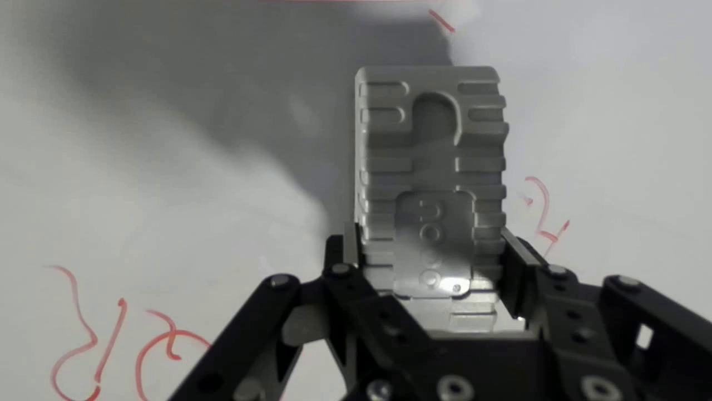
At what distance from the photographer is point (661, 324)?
10.6cm

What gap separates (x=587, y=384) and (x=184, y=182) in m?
0.171

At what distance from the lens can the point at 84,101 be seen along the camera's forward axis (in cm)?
17.5

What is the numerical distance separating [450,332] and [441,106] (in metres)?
0.082

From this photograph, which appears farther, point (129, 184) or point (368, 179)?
point (129, 184)

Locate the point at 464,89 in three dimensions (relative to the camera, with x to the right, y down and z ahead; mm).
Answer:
(37, -39, 140)

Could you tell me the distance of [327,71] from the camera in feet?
0.601

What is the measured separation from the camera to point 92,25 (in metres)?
0.169

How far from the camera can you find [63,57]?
170 millimetres

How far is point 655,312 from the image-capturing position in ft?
0.354

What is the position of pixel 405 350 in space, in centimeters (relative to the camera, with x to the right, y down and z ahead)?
(1.0, 3.2, 8.7)

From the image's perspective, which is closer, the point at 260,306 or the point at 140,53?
the point at 260,306

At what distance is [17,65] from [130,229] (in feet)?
0.265

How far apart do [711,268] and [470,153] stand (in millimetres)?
191

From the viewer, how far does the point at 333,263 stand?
0.442 feet

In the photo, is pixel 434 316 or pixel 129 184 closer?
pixel 434 316

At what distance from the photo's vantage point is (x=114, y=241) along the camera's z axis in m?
0.188

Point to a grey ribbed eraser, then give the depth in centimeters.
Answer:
[434,161], 14.0 centimeters
